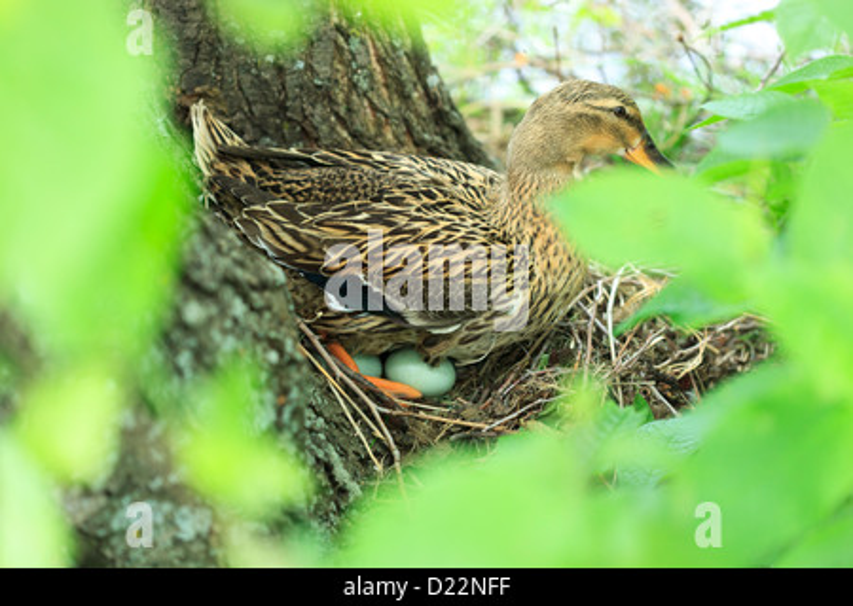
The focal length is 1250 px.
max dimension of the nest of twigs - 34 cm
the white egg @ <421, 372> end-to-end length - 6 cm
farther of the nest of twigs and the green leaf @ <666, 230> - the nest of twigs
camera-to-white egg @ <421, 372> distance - 100 cm
